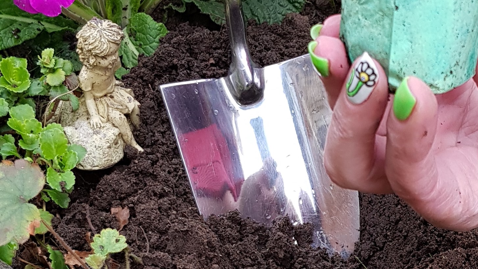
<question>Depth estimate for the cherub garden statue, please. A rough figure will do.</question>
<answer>51 centimeters</answer>
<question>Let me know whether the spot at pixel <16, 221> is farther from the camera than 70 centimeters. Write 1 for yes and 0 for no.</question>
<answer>0</answer>
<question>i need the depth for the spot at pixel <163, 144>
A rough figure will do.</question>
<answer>53 centimeters</answer>
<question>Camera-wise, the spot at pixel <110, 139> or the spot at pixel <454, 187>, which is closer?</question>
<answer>The spot at pixel <454, 187></answer>
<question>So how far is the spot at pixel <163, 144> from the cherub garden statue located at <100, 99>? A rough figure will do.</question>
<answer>4 centimeters</answer>
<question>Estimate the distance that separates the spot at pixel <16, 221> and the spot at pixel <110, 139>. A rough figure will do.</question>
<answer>9 centimeters</answer>
